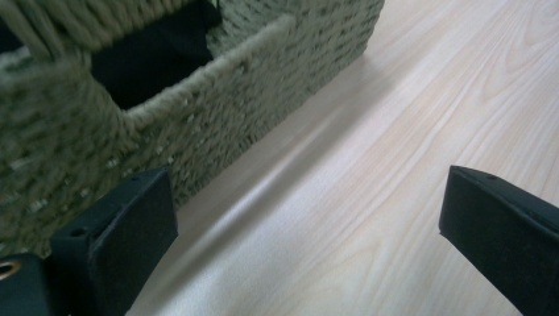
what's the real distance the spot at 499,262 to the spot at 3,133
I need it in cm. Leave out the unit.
12.6

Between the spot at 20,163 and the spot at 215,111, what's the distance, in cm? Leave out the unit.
6.6

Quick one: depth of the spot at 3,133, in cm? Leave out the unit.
6.7

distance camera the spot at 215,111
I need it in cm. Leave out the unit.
12.3

